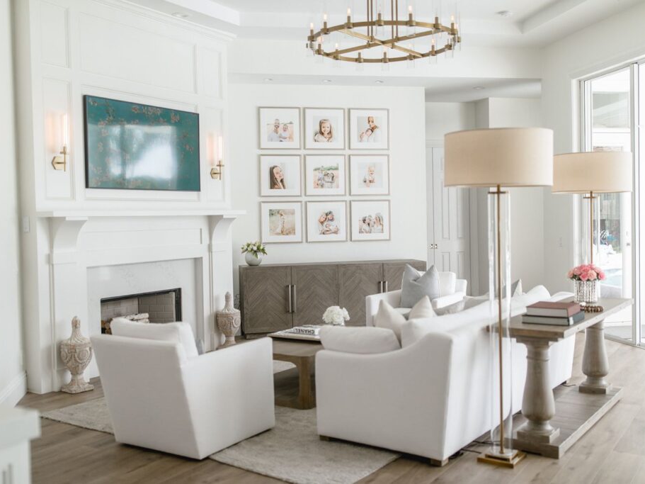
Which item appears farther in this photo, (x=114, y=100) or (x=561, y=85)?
(x=561, y=85)

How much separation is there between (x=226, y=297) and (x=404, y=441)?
11.8 ft

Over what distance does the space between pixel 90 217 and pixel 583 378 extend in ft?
13.6

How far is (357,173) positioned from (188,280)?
8.67 feet

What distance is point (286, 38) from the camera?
7.20 m

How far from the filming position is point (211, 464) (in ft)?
11.6

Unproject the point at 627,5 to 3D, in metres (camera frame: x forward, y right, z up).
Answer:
(6.20, 2.90, 2.25)

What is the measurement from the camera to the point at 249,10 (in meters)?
6.63

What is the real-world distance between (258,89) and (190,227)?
7.13ft

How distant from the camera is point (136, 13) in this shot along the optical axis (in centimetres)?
576

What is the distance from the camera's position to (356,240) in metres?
8.10

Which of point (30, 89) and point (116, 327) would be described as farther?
point (30, 89)

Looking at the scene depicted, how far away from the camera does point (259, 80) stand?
7.53 meters

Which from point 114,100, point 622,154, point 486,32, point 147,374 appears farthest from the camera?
point 486,32

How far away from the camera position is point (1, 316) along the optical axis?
14.9 ft

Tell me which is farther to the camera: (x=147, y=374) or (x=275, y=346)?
(x=275, y=346)

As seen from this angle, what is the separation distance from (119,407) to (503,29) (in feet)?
18.7

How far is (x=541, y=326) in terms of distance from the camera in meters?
3.62

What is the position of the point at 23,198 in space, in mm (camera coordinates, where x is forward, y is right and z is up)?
(4987, -2278, 329)

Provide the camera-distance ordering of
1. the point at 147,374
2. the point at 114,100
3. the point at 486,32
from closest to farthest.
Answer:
the point at 147,374
the point at 114,100
the point at 486,32

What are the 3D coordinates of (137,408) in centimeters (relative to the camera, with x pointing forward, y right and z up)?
(371, -105, -94)

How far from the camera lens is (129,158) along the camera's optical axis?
225 inches

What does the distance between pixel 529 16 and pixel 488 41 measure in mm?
552
